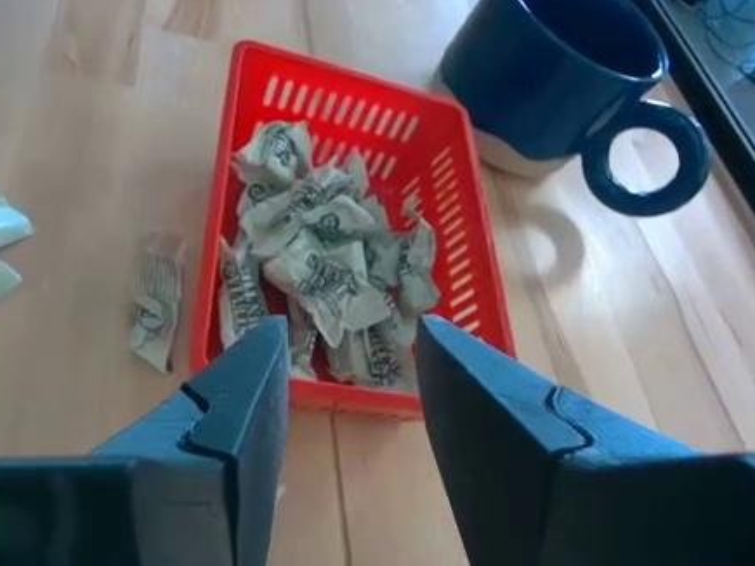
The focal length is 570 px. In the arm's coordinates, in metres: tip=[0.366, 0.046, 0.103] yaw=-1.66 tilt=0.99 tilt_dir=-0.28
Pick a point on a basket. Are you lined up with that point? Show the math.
Basket: at (356, 271)
Spot straight below the gripper: (250, 480)
Gap right in the picture ≈ 0.032 m
Gap up in the picture ≈ 0.075 m
Picture right, in the arm's axes = (cos(yaw), sin(yaw)) = (cos(-1.66), sin(-1.66)) = (-0.089, -0.996)
Picture up, in the arm's axes = (-sin(yaw), cos(yaw)) = (0.996, -0.089)
Move = gap right × picture right + gap up × picture up = 0.032 × (-0.089, -0.996) + 0.075 × (0.996, -0.089) = (0.072, -0.039) m
Target = tip + move = (0.366, 0.046) + (0.072, -0.039) = (0.438, 0.007) m
Length of the move = √(0.072² + (-0.039)²) = 0.082 m
Lined up (within 0.02 m)? 0.082 ≥ 0.02, so no
